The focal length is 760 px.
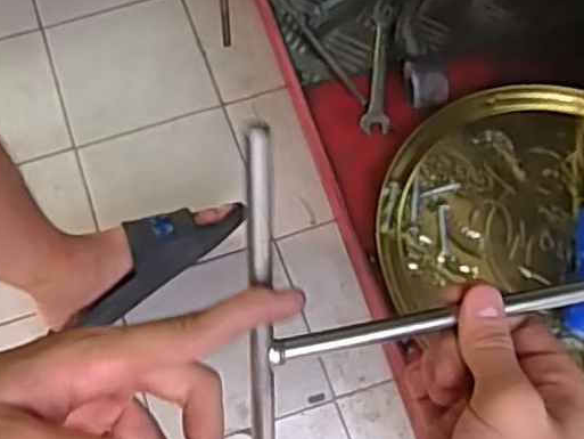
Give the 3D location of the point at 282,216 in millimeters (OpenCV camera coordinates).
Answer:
(-13, -5, 946)

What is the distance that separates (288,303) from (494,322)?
0.314 ft

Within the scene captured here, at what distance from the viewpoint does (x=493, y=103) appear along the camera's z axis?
631 mm

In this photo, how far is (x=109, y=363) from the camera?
0.275 metres

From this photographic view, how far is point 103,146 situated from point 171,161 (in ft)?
0.295

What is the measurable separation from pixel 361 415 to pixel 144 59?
21.29 inches

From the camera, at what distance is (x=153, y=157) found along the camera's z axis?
3.189 ft

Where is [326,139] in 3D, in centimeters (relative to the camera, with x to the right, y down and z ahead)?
(2.6, -6.5, 62.1)

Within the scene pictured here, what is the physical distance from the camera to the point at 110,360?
0.275m

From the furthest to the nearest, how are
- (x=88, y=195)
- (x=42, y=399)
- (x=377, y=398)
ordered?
(x=88, y=195), (x=377, y=398), (x=42, y=399)

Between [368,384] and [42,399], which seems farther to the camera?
[368,384]

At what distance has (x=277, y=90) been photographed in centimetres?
103.1

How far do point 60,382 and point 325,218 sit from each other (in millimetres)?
677

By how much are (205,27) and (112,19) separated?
0.132 m

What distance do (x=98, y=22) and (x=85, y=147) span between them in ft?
0.655

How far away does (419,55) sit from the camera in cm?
60.1

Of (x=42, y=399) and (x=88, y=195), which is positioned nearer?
(x=42, y=399)

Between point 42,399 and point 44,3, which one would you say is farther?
point 44,3

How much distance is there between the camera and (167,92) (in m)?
1.003

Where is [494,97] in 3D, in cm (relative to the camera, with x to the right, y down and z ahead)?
(16.1, -9.8, 63.1)

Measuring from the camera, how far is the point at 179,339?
275 mm

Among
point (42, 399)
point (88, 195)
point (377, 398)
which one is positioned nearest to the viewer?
point (42, 399)

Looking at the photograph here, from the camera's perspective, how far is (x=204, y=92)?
1.007 meters
